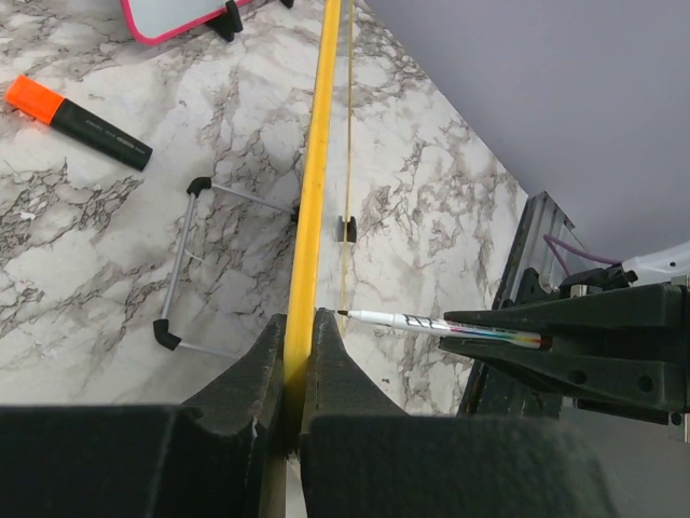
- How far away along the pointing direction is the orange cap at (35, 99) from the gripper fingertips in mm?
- 230 mm
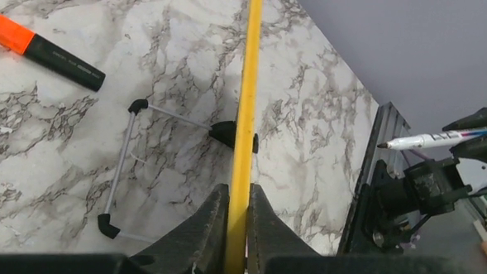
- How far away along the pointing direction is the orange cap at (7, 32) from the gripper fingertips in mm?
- 207 mm
